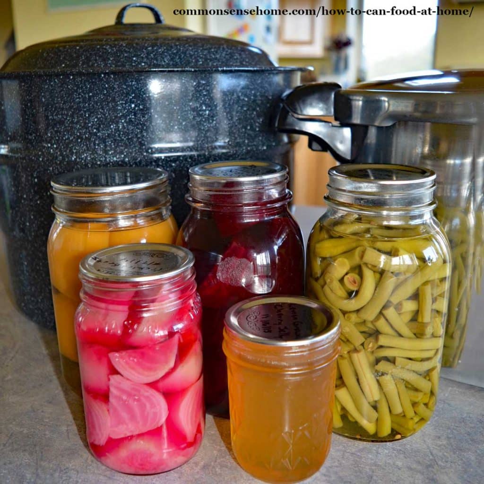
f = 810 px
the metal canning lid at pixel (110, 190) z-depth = 55.9 centimeters
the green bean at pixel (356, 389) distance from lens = 53.6 centimeters
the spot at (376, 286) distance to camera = 52.0 centimeters
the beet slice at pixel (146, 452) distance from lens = 51.0 centimeters
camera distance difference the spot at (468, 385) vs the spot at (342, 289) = 8.2 centimeters
